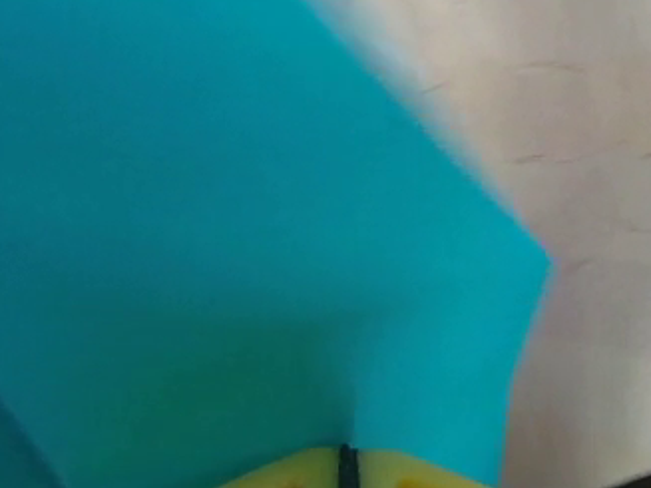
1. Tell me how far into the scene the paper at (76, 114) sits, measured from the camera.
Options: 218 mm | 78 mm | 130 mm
78 mm
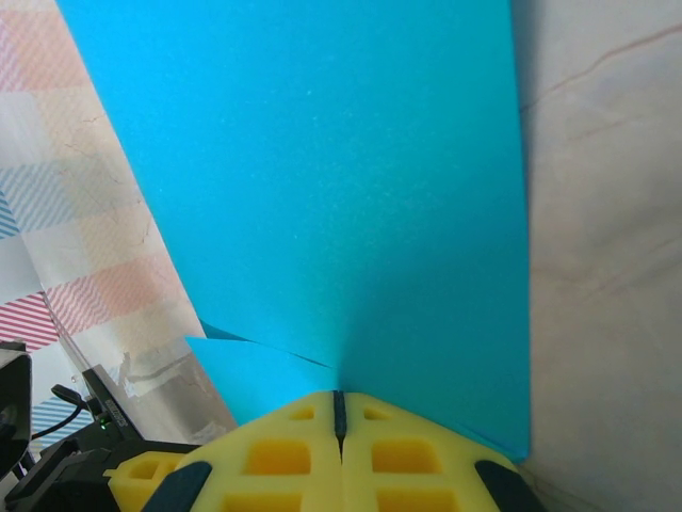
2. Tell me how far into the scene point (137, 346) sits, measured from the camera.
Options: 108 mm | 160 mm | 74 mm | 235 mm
235 mm
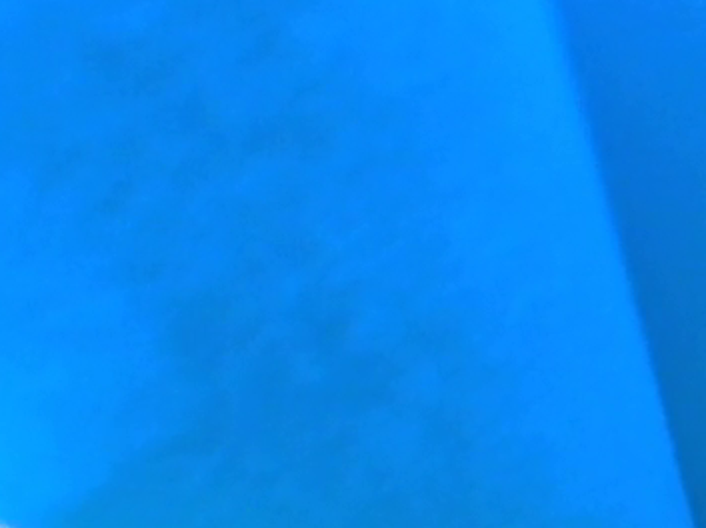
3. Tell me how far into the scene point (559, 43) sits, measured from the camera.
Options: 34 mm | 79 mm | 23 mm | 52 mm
52 mm
